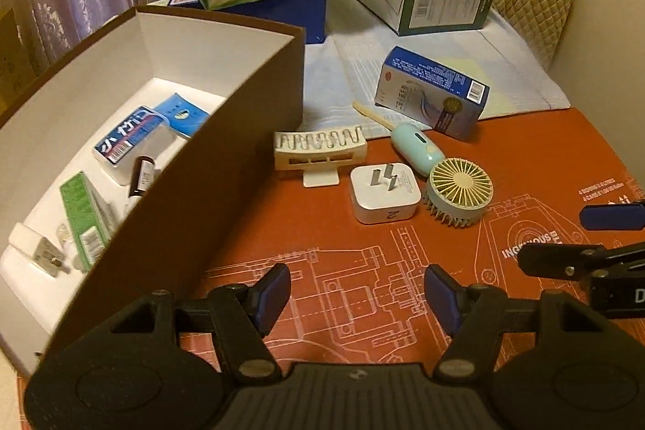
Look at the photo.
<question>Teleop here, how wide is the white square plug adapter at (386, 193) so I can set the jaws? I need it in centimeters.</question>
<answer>approximately 6.1cm</answer>
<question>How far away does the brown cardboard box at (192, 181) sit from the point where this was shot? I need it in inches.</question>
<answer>approximately 7.9in</answer>
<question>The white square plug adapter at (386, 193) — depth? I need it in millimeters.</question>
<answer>approximately 295mm</answer>
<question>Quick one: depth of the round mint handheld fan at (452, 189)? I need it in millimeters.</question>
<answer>approximately 298mm</answer>
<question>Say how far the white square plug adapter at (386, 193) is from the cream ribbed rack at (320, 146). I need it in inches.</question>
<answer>approximately 2.8in</answer>
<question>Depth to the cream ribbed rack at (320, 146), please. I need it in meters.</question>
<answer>approximately 0.303m</answer>
